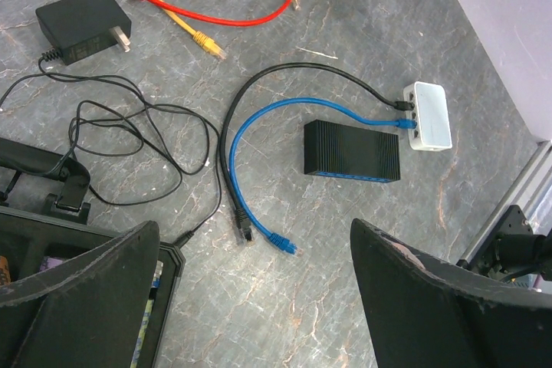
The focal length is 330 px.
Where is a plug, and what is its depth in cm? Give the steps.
Position in the image: (86, 26)
Opposite edges: (45, 36), (128, 18)
Apparent size = √((128 − 45)² + (36 − 18)²) = 85 px
Actual size ≈ 7.7 cm
Depth = focal length × actual size / apparent size = 330 × 7.7 / 85 = 29.9 cm
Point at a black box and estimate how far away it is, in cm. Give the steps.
Position in the image: (350, 152)
Opposite edges: (349, 178), (354, 127)
Apparent size = √((354 − 349)² + (178 − 127)²) = 51 px
Actual size ≈ 6.9 cm
Depth = focal length × actual size / apparent size = 330 × 6.9 / 51 = 44.6 cm
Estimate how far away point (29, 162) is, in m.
0.286
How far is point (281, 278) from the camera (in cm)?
39.3
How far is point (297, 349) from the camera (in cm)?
38.9
